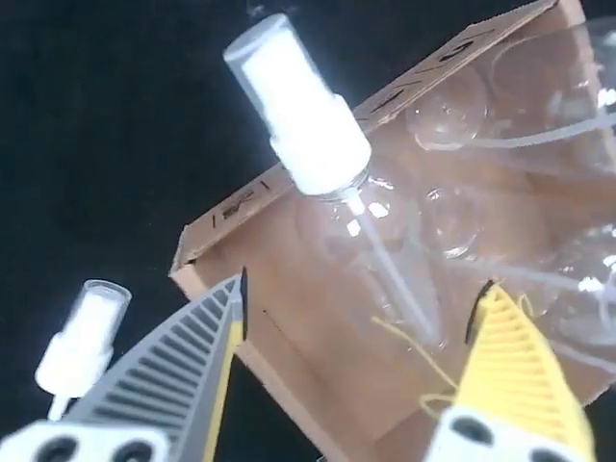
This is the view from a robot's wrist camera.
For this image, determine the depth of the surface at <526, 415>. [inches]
3.1 inches or so.

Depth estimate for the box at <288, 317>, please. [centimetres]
About 19.9 centimetres from the camera.

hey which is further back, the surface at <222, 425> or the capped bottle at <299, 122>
The surface at <222, 425> is deeper.

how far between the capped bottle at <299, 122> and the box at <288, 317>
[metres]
approx 0.113 metres

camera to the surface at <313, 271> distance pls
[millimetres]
Depth: 196 millimetres.

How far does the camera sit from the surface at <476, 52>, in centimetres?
I'd say 13.9 centimetres.

